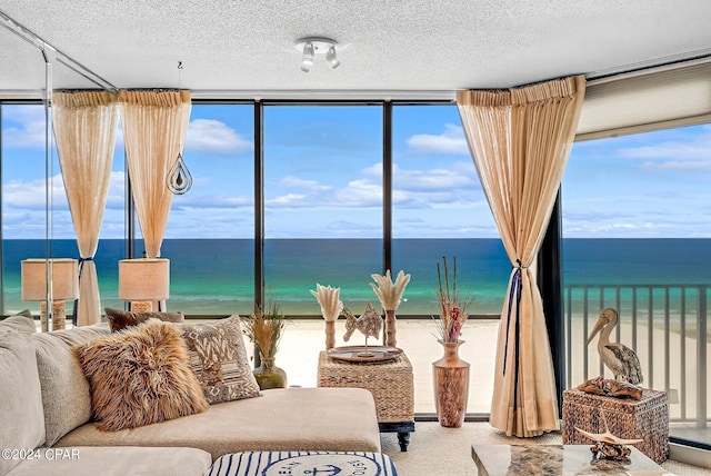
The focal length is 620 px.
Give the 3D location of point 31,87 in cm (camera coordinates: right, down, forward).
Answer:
(-180, -84, 347)

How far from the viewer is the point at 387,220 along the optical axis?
5.08 meters

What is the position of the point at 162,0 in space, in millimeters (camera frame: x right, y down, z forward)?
(-961, -1183, 3105)

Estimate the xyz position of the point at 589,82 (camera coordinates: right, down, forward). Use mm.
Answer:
(1712, -1135, 4559)

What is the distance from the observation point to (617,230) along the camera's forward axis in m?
7.42

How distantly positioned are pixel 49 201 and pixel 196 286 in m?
7.58

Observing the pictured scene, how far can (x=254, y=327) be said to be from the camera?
4.20 meters

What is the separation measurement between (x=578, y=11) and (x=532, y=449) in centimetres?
221

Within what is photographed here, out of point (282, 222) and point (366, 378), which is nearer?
point (366, 378)

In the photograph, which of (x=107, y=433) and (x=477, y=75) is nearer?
(x=107, y=433)

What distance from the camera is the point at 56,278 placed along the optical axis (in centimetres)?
371

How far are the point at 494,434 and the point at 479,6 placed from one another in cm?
306

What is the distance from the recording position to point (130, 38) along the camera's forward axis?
12.0 ft

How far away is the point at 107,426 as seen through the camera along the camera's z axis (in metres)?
2.87

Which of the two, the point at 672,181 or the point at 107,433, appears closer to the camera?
the point at 107,433

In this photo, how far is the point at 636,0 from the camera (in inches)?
121

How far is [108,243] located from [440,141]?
8510 millimetres

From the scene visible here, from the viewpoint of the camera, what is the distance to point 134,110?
485 centimetres

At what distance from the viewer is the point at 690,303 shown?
6.57 m

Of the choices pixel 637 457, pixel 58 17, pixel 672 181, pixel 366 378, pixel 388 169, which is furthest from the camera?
pixel 672 181

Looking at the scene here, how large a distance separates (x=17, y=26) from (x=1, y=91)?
0.47 m

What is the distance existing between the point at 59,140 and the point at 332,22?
1.81m

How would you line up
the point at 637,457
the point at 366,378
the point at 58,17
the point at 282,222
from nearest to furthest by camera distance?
the point at 637,457 → the point at 58,17 → the point at 366,378 → the point at 282,222
